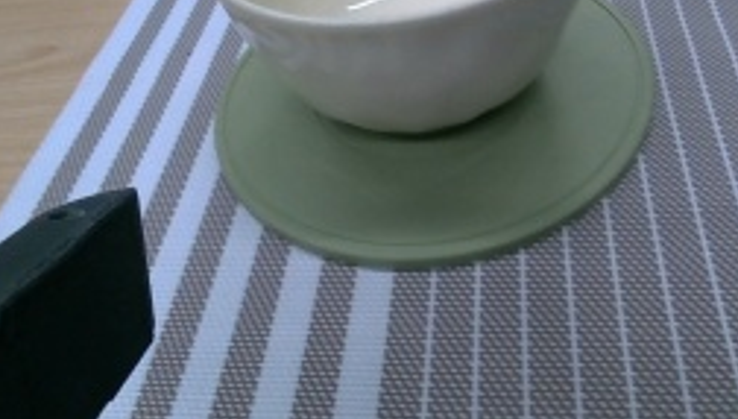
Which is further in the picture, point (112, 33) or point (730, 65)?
point (112, 33)

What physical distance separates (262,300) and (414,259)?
47 millimetres

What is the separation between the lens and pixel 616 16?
0.767ft

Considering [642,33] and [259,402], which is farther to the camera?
[642,33]

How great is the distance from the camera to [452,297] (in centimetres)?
18.2

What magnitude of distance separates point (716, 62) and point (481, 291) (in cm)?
12.4

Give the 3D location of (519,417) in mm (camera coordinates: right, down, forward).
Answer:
(38, 51, 159)

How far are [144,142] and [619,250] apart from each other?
0.583 ft

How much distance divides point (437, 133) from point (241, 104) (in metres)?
0.080

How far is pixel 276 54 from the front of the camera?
17.7 cm

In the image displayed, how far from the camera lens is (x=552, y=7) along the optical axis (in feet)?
0.543

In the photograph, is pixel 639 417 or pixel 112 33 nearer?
pixel 639 417

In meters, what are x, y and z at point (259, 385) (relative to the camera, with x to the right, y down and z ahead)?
(-0.029, 0.047, 0.178)

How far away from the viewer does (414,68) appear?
164 millimetres

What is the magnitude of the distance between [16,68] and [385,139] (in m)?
0.193

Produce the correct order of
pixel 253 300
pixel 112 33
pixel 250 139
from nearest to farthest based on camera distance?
pixel 253 300 < pixel 250 139 < pixel 112 33

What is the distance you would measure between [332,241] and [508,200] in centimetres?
5.5

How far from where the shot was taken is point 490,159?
20.4cm

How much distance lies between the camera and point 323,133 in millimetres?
226

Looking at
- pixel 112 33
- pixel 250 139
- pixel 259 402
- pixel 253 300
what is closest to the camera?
pixel 259 402

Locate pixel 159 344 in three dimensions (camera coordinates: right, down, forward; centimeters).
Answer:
(-6.1, 3.9, 19.3)

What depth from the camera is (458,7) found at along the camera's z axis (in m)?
0.148

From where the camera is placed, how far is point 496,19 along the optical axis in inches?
6.07
